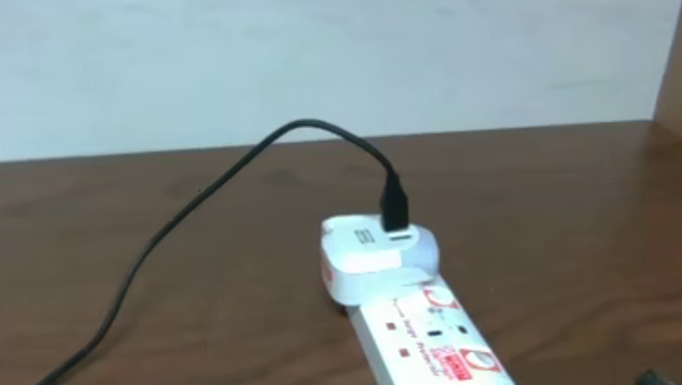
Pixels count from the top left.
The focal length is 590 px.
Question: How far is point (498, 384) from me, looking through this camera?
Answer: 0.303 m

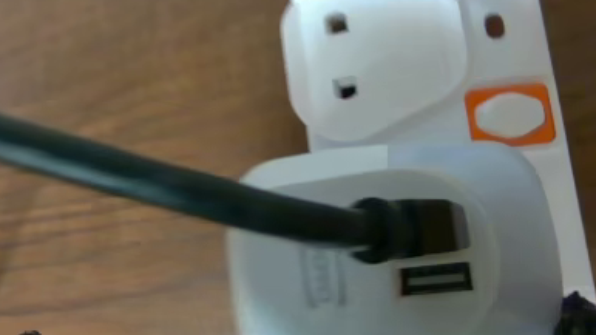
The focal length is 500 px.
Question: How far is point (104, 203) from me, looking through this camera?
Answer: 0.188 m

